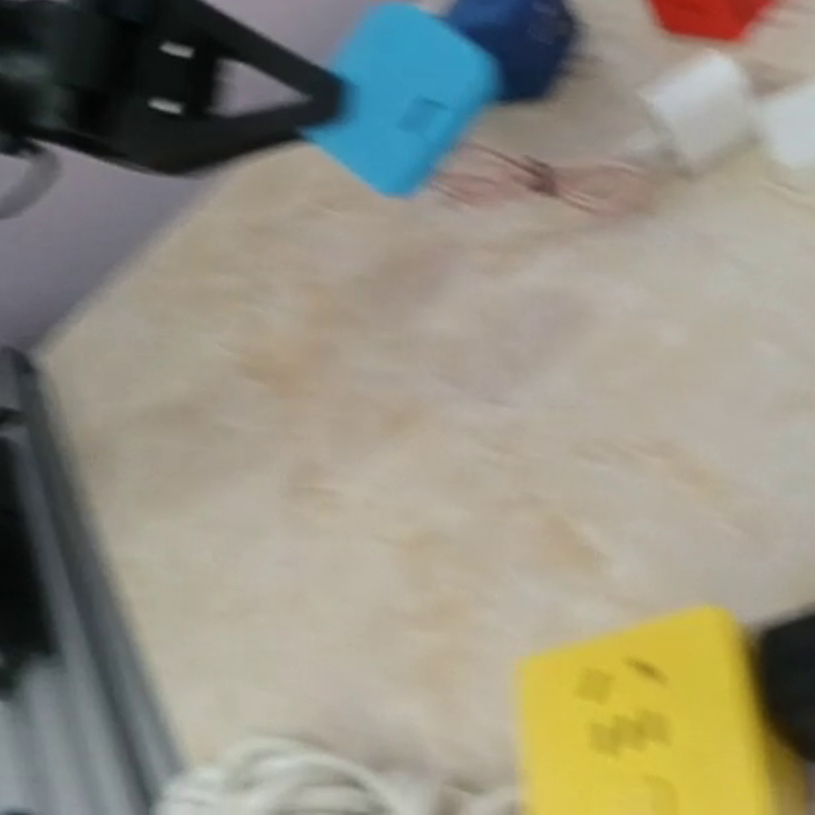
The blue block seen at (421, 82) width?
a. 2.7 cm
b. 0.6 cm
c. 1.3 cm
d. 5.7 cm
d.
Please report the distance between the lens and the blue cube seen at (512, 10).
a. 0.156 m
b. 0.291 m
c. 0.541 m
c.
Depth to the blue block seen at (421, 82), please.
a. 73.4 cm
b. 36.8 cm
b.
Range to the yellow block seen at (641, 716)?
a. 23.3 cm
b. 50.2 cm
a.
